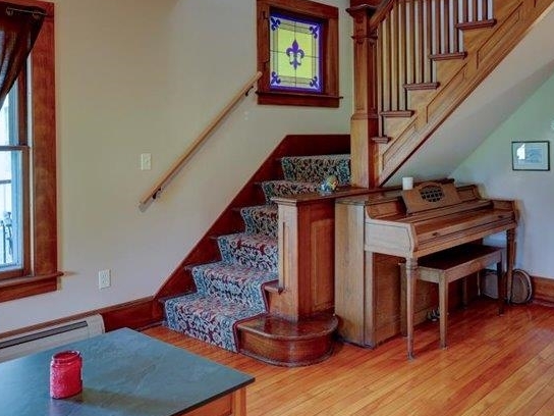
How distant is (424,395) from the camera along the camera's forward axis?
2.94 meters

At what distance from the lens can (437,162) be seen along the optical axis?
13.6 feet

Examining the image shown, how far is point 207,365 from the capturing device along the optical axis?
230cm

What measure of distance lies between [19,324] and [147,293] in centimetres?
79

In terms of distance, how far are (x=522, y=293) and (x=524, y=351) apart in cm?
95

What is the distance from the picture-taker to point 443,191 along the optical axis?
3.95 meters

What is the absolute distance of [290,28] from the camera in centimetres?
484

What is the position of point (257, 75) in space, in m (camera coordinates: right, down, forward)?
(-0.14, -1.13, 4.56)

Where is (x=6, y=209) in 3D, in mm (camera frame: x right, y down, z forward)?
(-1561, -29, 3658)

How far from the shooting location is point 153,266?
13.8 feet

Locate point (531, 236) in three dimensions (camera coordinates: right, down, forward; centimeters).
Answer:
(206, 23, 409)

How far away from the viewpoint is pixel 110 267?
401 cm

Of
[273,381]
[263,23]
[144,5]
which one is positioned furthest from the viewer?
[263,23]

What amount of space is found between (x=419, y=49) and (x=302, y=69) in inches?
69.0

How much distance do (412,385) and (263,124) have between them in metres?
2.55

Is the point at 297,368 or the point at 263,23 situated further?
the point at 263,23

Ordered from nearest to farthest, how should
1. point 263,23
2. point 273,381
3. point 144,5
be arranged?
point 273,381 < point 144,5 < point 263,23

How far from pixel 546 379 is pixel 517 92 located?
201 cm

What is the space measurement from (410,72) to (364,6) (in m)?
0.57

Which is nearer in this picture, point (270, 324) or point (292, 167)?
point (270, 324)

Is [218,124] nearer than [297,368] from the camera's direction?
No

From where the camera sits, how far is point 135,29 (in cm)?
388

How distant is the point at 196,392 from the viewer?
2.08 meters
